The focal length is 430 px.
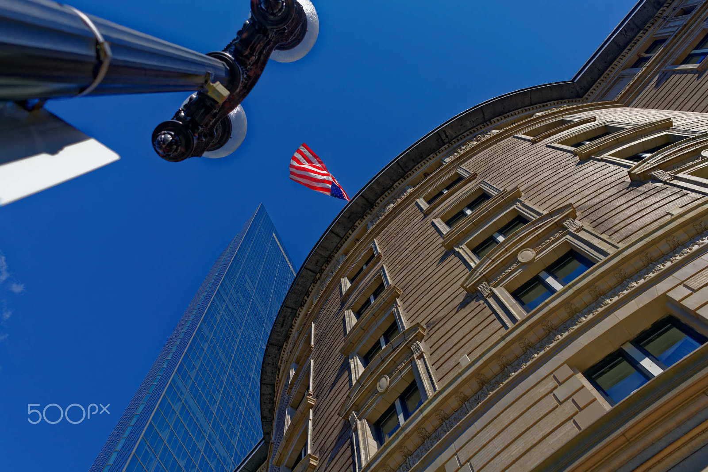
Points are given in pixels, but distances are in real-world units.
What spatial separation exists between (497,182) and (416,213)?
5.38 meters

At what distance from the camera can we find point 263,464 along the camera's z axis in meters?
30.4

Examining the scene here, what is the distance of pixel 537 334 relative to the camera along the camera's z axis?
10.4m

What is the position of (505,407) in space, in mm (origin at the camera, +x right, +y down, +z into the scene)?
(3335, 3778, 9523)

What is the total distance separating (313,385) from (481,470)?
12041 mm

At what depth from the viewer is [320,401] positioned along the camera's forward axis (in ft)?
59.0

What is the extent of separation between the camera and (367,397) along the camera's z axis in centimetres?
1426

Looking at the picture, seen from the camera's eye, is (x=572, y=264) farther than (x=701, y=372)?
Yes

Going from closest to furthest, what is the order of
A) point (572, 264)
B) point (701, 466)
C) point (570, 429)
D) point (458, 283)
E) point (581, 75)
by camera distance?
point (701, 466) → point (570, 429) → point (572, 264) → point (458, 283) → point (581, 75)

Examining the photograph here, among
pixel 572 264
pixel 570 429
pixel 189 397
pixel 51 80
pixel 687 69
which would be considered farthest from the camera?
pixel 189 397

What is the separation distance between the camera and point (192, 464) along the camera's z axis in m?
64.0

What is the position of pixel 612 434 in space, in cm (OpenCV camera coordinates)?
(447, 342, 748)

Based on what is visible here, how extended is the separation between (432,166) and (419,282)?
14.3 metres

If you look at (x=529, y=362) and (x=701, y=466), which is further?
(x=529, y=362)

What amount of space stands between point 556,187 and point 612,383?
9200 millimetres

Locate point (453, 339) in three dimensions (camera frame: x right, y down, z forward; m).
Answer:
(2.93, 3.07, 12.77)

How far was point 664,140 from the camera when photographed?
17.2 meters

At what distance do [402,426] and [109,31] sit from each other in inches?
421

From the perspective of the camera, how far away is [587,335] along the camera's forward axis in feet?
31.6

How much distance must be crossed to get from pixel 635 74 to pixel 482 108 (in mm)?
11456

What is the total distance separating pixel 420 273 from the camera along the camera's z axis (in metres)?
17.8

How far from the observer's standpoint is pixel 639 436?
23.8 feet

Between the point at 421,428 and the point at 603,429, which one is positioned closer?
the point at 603,429
